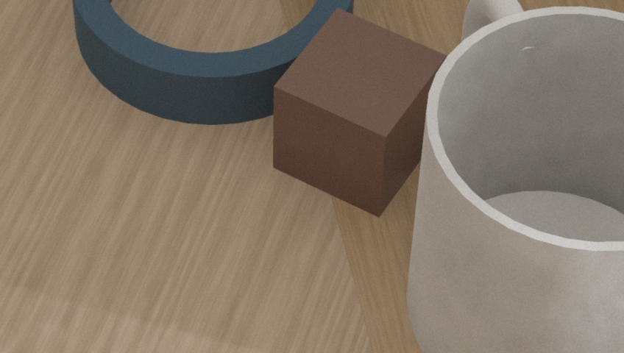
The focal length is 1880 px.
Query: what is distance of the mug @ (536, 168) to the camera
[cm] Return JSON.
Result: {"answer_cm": 60.6}
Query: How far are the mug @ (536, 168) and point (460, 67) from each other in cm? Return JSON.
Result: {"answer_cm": 7.5}
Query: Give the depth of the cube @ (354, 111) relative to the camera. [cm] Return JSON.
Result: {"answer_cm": 58.6}
